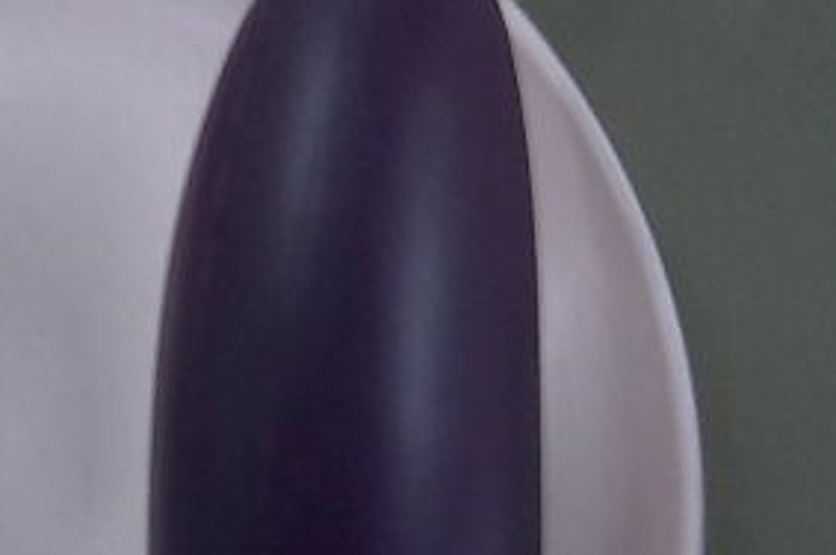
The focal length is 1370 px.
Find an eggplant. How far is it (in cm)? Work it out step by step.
Location: (344, 423)
Edge pixels: (155, 414), (536, 414)
Apparent size = 536 - 155 = 381 px
Real size ~ 3.8 cm
Distance = focal length * real size / apparent size = 1370 * 3.8 / 381 = 13.7 cm
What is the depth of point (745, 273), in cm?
21.8
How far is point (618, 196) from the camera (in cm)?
19.3
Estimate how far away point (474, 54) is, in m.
0.152
